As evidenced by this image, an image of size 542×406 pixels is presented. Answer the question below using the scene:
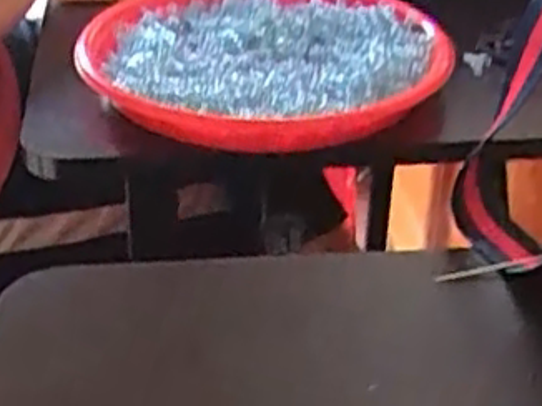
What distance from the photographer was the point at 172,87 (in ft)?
2.099

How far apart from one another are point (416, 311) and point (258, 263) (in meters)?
0.083

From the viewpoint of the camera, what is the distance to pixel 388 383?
434 mm

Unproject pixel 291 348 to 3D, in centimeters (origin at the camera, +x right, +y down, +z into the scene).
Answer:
(0.9, 6.4, 45.4)

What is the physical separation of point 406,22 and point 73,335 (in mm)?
376

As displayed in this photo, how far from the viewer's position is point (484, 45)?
74.0cm

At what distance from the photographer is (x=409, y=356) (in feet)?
1.461

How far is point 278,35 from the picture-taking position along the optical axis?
70.8cm

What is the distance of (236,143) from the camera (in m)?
0.597

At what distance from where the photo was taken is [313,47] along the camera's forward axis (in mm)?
692

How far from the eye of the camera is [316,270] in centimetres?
49.9

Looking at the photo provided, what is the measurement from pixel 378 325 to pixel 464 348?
0.039 metres

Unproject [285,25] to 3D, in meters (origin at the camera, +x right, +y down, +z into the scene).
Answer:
(0.010, -0.123, 0.714)

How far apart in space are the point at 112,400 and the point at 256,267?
10.5cm

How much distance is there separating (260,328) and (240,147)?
0.161 m

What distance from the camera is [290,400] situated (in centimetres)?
43.5

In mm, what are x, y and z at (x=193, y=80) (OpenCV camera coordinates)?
(-49, -78, 650)
